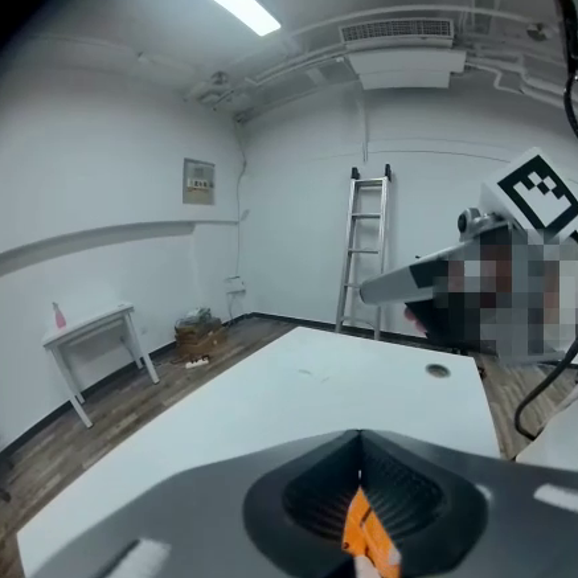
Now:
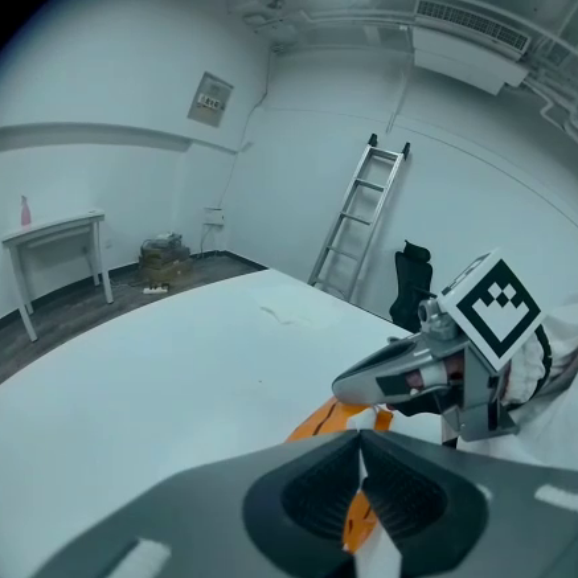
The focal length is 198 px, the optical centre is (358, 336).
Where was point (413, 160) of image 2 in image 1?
[397, 179]
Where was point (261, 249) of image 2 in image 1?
[285, 303]
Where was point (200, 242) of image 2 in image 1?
[228, 310]
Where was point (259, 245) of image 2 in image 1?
[283, 299]
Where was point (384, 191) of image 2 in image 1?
[381, 217]
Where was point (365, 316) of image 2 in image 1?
[397, 350]
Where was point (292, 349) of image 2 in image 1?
[336, 405]
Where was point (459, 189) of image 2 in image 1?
[450, 190]
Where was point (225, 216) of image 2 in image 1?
[244, 281]
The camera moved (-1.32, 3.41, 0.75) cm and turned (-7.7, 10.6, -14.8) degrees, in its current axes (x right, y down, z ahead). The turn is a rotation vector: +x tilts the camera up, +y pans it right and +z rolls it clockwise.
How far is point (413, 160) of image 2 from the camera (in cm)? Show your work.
Same point in image 1: (397, 179)
Lens distortion: too large to triangulate
Depth by eye ≈ 144.3 cm
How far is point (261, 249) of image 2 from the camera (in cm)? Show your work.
Same point in image 1: (285, 303)
Lens distortion: too large to triangulate
Depth by eye ≈ 213.5 cm
